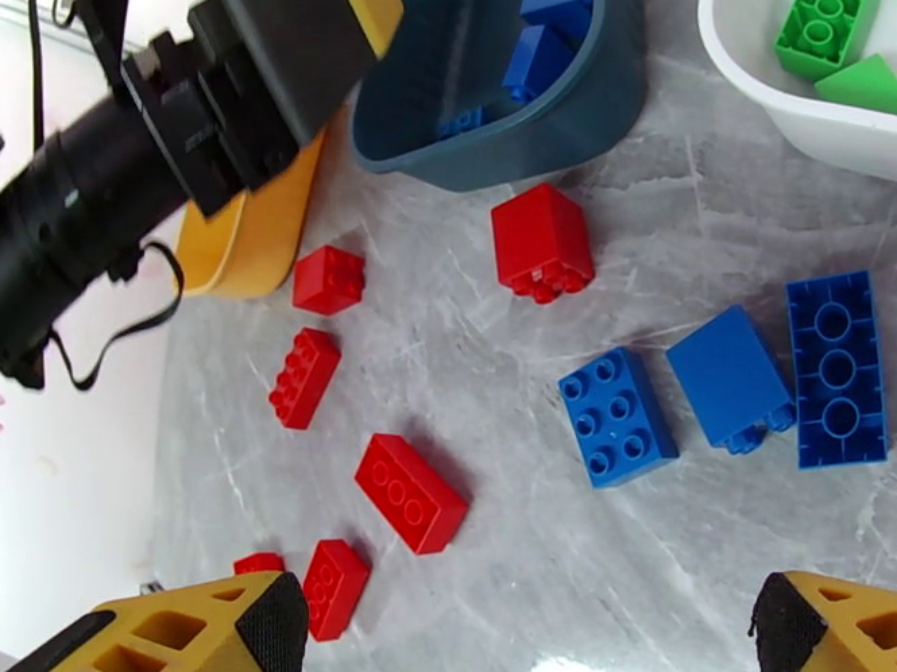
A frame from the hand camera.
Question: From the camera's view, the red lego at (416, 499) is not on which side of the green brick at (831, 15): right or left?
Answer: Right

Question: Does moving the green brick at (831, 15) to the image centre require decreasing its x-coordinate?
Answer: Yes

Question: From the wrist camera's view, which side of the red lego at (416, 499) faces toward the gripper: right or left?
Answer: Right

